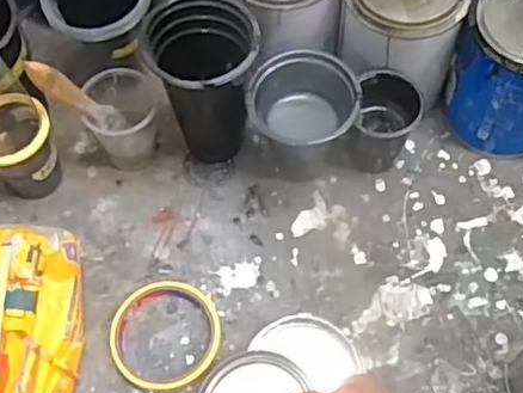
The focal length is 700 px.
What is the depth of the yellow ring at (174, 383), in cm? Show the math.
Edge pixels: (108, 337), (222, 336)
Physical span: about 9.5 cm
Apparent span = sqrt((222 - 108)^2 + (337 - 336)^2) = 114 px
Depth = focal length * physical span / apparent span = 700 * 9.5 / 114 = 58.3 cm
